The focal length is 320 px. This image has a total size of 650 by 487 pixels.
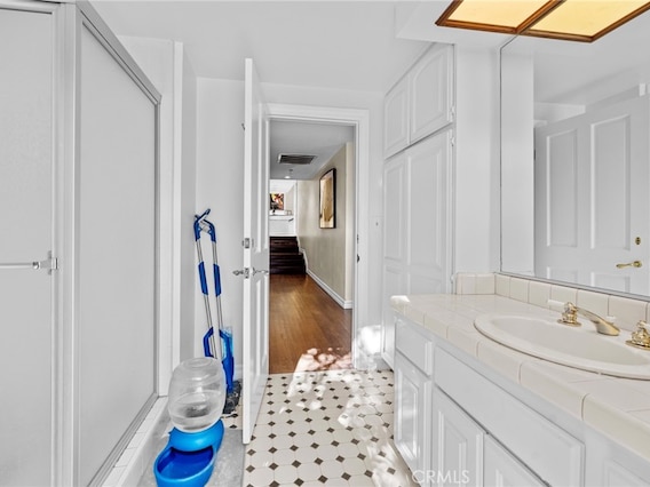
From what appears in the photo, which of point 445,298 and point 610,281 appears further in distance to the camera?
point 445,298

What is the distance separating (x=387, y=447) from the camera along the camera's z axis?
5.38ft

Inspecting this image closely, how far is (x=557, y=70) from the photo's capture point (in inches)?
54.0

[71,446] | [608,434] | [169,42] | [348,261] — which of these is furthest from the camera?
[348,261]

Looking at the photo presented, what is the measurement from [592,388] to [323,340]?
2707mm

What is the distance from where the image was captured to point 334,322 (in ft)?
12.5

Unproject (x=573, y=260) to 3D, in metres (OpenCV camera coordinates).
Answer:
(0.95, 0.06, 1.28)

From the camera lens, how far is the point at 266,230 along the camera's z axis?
6.95 ft

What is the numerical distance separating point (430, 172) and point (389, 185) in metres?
0.60

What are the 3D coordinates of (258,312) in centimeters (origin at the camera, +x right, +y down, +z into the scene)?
(-40, 41, 187)

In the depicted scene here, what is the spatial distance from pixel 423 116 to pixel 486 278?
3.23 feet

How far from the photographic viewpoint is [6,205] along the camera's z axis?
0.99m

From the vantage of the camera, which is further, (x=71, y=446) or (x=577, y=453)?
(x=71, y=446)

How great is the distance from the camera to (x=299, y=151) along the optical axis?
4761mm

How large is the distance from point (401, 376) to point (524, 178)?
1066mm

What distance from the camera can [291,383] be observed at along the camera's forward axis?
229cm

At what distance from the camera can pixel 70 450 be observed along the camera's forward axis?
1042 millimetres

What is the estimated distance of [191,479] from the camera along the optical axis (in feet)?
4.24

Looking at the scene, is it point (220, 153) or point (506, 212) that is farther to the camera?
point (220, 153)

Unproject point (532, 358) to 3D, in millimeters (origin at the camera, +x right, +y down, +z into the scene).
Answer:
(493, 274, 787)

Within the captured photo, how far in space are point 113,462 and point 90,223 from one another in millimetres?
995

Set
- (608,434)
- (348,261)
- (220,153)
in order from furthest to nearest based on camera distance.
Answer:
(348,261)
(220,153)
(608,434)

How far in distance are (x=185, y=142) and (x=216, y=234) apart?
669 millimetres
